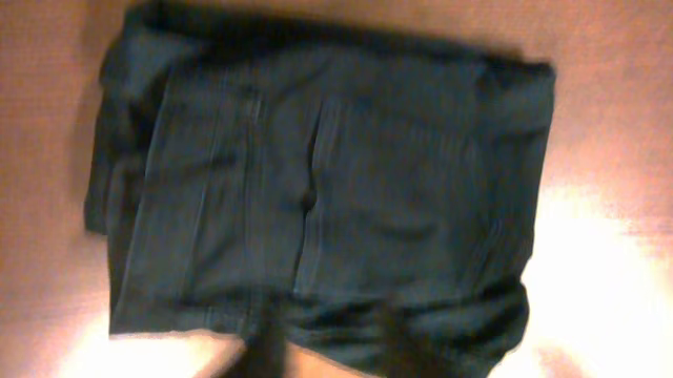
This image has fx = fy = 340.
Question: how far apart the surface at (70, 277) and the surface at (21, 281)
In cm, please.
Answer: 3.9

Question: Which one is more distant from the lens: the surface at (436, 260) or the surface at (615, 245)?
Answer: surface at (615, 245)

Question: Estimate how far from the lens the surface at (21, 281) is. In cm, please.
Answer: 28.8

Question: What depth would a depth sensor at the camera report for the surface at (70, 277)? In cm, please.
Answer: 29.2

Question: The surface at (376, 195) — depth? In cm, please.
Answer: 27.7

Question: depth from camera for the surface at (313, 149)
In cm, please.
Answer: 27.2

